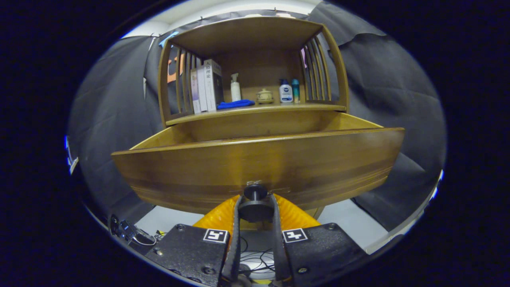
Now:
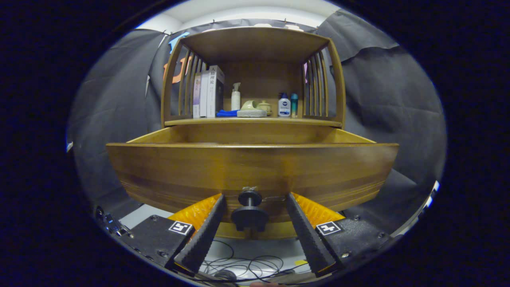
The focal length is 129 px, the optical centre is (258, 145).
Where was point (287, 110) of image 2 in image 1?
[289, 96]
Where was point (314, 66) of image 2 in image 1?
[312, 51]
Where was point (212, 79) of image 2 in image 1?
[208, 73]
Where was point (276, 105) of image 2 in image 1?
[277, 92]
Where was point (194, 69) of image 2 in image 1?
[189, 66]
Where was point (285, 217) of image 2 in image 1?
hidden
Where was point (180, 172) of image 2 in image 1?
[188, 174]
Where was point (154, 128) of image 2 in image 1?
[158, 129]
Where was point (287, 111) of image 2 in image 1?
[290, 96]
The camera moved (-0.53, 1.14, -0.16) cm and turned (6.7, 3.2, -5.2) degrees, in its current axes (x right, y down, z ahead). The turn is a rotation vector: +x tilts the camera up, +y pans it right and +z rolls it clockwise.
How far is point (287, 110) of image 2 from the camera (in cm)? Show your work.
Match in image 1: (289, 96)
Lens distortion: too large to triangulate
Estimated depth: about 59.3 cm
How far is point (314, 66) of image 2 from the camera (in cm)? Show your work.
Match in image 1: (312, 51)
Lens distortion: too large to triangulate
Estimated depth: about 42.5 cm
